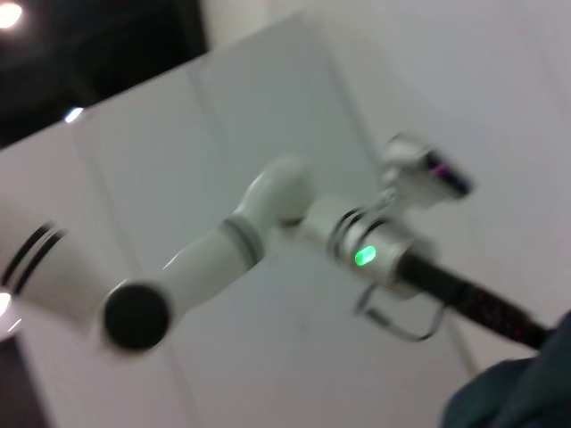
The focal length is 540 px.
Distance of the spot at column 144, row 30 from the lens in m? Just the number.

4.26

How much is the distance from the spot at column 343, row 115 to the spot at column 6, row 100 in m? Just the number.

3.09

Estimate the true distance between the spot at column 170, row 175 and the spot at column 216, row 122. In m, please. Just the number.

0.19

